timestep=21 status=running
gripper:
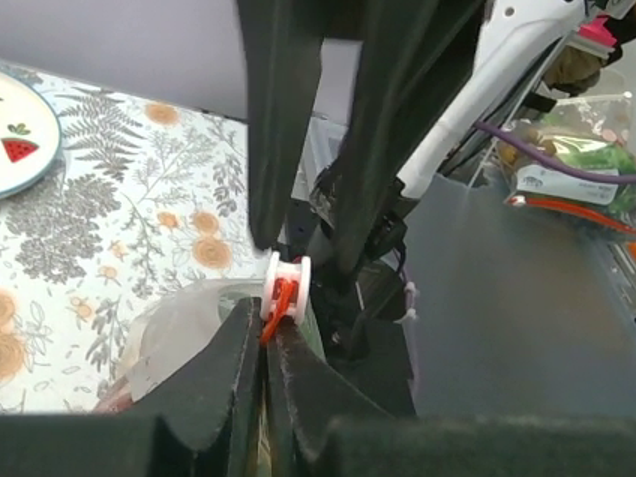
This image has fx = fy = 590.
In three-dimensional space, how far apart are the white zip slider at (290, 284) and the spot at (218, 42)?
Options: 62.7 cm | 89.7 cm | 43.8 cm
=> 62.7 cm
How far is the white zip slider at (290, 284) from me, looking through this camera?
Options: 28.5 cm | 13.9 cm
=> 13.9 cm
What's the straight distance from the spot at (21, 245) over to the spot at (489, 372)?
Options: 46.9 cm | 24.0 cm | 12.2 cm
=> 46.9 cm
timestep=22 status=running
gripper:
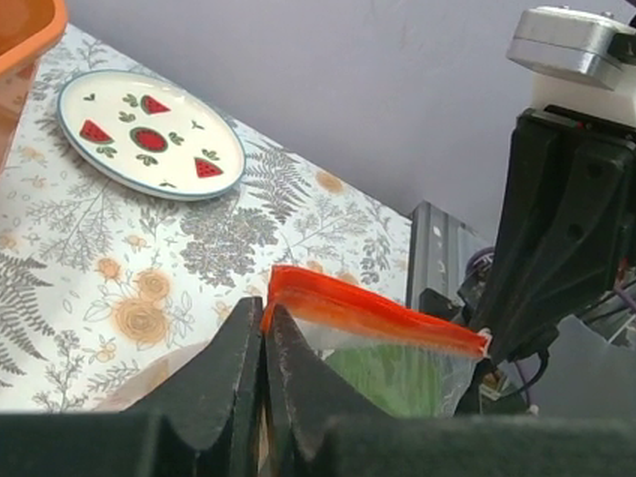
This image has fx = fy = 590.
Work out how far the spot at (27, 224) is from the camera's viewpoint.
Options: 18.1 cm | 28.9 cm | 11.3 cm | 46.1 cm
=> 46.1 cm
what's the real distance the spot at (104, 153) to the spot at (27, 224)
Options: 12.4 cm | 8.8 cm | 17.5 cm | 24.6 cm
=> 12.4 cm
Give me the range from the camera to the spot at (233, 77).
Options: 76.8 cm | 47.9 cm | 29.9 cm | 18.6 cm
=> 76.8 cm
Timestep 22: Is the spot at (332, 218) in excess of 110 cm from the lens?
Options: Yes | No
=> No
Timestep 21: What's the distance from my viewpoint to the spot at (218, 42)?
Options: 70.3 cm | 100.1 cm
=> 70.3 cm
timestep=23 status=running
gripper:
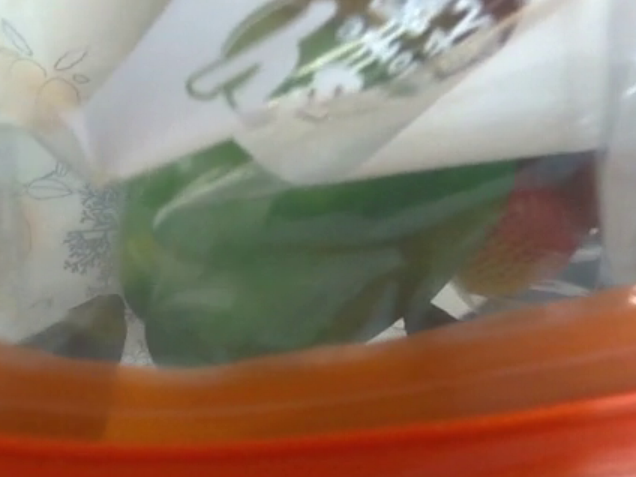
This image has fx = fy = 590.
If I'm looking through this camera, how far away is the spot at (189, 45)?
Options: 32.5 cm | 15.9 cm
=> 15.9 cm
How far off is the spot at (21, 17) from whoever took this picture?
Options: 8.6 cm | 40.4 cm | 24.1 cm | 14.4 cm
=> 14.4 cm
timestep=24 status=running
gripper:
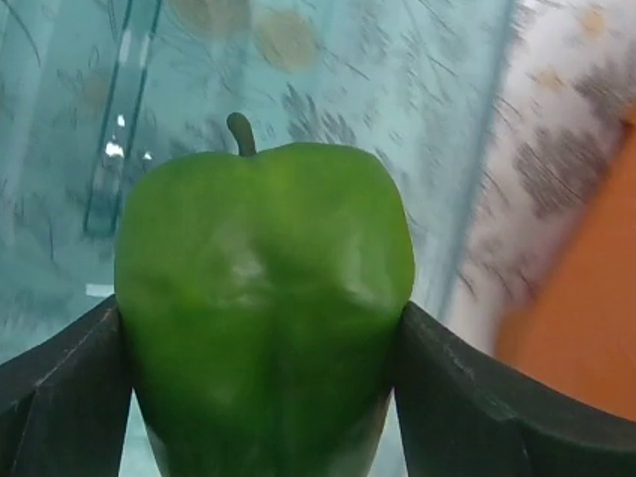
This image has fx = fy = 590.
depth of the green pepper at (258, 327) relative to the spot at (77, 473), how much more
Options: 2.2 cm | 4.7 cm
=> 2.2 cm
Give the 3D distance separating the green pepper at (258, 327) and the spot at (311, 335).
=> 1.1 cm
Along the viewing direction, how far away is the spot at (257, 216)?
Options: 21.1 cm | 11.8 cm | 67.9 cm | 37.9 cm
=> 11.8 cm
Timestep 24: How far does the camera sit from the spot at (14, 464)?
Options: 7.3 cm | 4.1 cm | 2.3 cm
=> 7.3 cm
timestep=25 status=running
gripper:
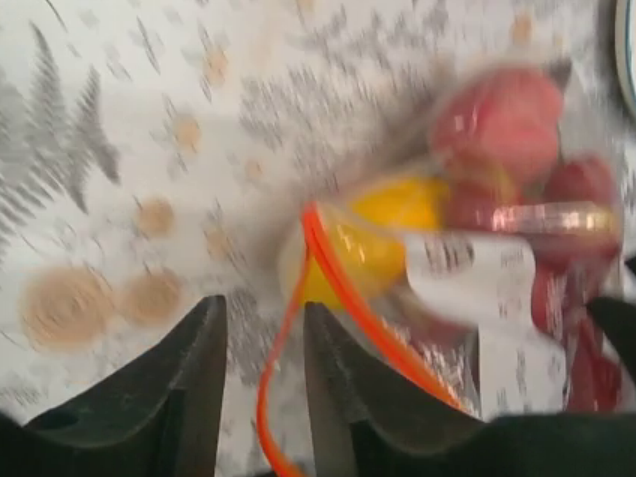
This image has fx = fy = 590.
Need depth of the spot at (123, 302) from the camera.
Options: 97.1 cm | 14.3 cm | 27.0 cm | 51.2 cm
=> 27.0 cm
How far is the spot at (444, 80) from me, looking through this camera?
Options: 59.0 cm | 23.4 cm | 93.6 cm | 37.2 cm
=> 37.2 cm
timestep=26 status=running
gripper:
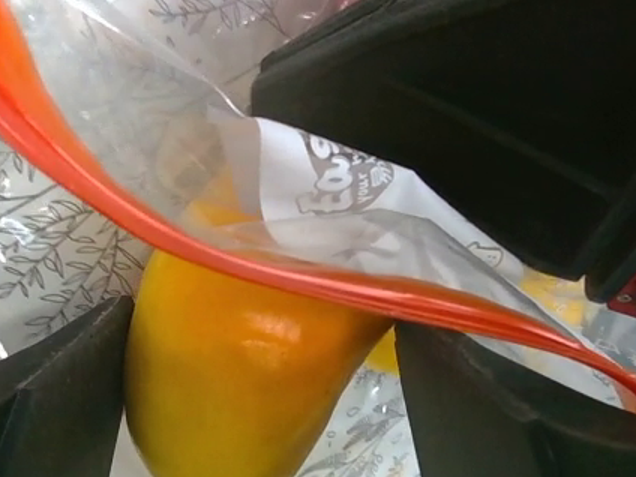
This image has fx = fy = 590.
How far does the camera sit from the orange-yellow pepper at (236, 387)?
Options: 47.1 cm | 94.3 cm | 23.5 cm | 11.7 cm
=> 11.7 cm
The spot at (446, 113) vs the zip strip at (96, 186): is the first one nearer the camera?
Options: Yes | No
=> No
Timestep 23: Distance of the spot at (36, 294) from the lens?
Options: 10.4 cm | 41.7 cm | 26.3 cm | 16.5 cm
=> 16.5 cm
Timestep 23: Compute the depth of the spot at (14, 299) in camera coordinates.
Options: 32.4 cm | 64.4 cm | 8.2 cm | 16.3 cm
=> 16.3 cm
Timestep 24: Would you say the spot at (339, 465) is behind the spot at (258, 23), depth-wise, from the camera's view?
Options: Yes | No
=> No
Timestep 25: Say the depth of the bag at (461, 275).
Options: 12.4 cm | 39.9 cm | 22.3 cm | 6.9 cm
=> 22.3 cm
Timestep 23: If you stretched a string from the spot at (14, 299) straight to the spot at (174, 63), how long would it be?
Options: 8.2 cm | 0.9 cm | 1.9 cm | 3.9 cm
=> 8.2 cm
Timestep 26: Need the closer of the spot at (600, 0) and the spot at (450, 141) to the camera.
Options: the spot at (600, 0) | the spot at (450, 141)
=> the spot at (600, 0)
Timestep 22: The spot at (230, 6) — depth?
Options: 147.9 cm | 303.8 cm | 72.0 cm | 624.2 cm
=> 72.0 cm
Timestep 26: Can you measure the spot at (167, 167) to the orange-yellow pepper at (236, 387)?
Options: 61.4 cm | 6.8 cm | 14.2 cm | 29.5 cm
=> 6.8 cm
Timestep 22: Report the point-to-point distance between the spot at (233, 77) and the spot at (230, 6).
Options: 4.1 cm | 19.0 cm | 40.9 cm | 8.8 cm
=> 8.8 cm
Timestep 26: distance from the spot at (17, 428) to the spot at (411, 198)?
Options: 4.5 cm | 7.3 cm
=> 7.3 cm
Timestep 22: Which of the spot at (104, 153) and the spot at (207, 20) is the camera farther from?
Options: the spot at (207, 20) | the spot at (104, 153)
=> the spot at (207, 20)
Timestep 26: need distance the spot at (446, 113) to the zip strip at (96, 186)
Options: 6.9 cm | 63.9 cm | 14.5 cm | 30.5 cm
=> 6.9 cm
